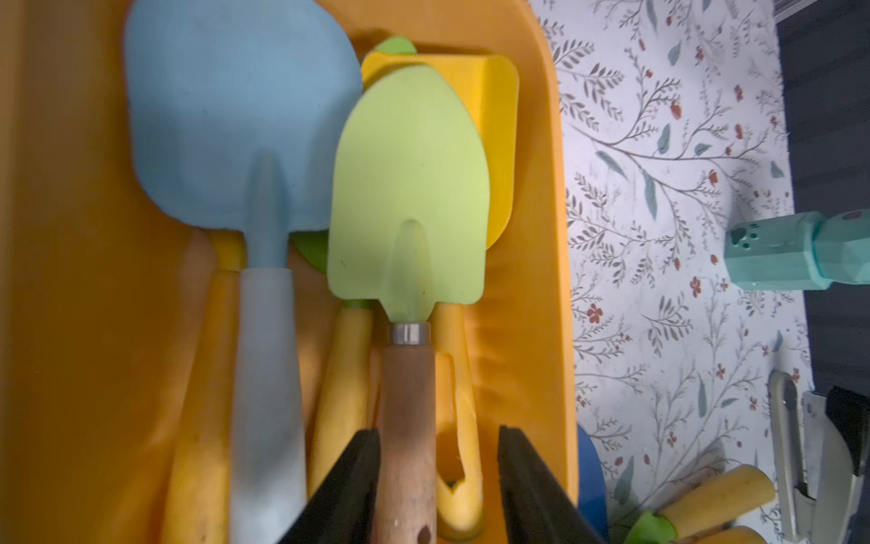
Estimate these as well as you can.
Prompt: Work out how far the pale green shovel at (409, 188) is from the camera's viewpoint. I need it in cm.
Response: 13.0 cm

Prompt: What's the planar correction from the current tool axis to the light blue shovel at (235, 118) in cm?
Response: 7.3 cm left; 8.5 cm up

Prompt: What is the yellow shovel at (499, 118)'s position relative to the fingertips, in the tool frame in cm?
Response: 3.0 cm right; 8.4 cm up; 8.8 cm forward

Prompt: Which way is the pale green shovel at (409, 188) from the gripper, left or right?
Response: left

Prompt: How much more must the gripper move forward for its fingers to be level with the light blue shovel at (235, 118) in cm?
Response: 6.3 cm

